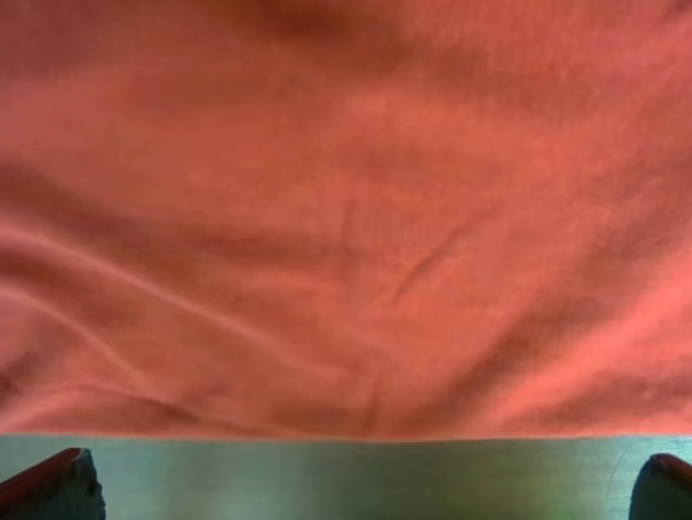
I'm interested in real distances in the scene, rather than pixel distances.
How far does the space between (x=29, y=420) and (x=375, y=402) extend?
0.16 meters

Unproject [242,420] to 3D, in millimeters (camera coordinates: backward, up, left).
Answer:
(-236, -66, 43)

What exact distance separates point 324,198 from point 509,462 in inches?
5.21

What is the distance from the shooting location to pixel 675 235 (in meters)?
0.17

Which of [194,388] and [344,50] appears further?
[194,388]

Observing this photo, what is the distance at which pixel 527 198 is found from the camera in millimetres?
169

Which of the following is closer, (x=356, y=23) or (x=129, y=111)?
(x=356, y=23)

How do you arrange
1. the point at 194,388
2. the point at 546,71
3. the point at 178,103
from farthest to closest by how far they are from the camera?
the point at 194,388 > the point at 178,103 > the point at 546,71

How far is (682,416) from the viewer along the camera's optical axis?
0.20 meters

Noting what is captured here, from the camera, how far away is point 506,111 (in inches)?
6.21

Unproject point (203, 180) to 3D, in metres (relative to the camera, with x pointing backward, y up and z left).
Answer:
(-0.183, 0.025, 0.045)

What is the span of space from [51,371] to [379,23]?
189 millimetres

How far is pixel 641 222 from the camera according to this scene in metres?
0.17

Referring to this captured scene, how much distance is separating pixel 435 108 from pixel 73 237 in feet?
0.43

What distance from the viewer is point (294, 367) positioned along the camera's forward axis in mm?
217

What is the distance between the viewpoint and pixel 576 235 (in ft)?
0.57

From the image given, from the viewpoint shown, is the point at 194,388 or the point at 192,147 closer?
the point at 192,147

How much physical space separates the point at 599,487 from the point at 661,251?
110 mm

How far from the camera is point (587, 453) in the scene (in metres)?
0.22

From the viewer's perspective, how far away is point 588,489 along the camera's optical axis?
227 millimetres

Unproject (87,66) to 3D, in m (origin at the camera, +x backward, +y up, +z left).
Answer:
(-0.170, 0.057, 0.076)

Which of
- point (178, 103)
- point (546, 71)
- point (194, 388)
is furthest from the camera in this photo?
point (194, 388)
